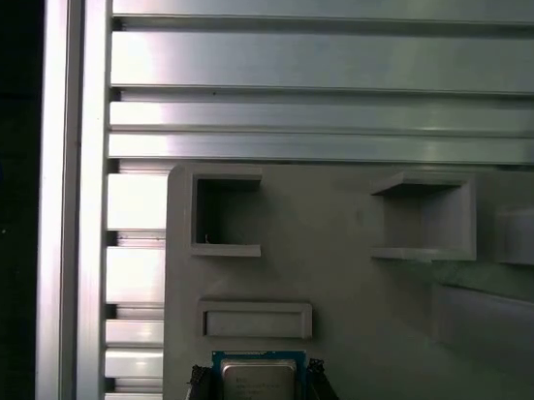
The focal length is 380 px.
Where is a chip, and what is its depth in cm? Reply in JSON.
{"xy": [261, 382], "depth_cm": 14.7}
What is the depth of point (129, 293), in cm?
20.9
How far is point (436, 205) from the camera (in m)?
0.19
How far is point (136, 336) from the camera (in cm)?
20.9
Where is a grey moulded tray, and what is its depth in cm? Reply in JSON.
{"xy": [428, 206], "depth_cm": 19.3}
